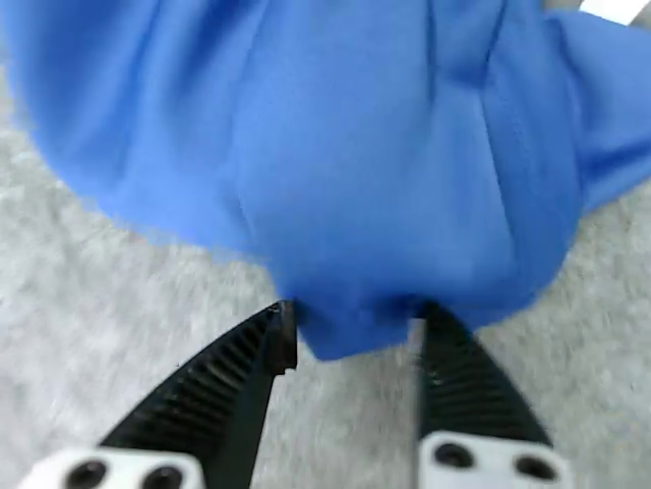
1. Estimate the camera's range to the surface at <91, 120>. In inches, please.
Approx. 5.3 inches
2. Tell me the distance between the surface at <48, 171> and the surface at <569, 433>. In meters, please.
Approx. 0.206 meters
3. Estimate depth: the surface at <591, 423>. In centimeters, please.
Approx. 17.1 centimeters
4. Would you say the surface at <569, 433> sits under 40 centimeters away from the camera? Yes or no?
Yes
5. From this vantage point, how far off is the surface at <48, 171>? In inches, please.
Approx. 6.0 inches
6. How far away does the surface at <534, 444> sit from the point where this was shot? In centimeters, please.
Approx. 7.7 centimeters
